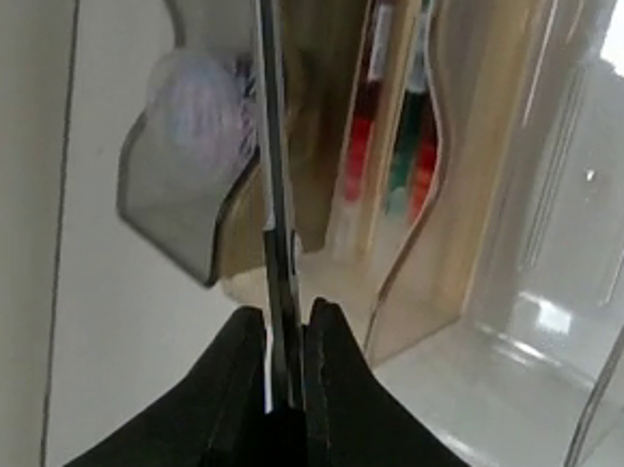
In this picture, how far from the camera is the spot at pixel x=164, y=407, in inches? -> 3.9 inches
What's the distance from my viewpoint to the spot at pixel x=237, y=461, in inches? -> 3.3 inches
What is the direct line distance between the spot at pixel x=164, y=407 and the spot at pixel x=224, y=242, in inches? -> 9.3 inches
What's the 3D distance the spot at pixel x=304, y=371 to the spot at pixel x=313, y=115, in inches? -> 10.4 inches
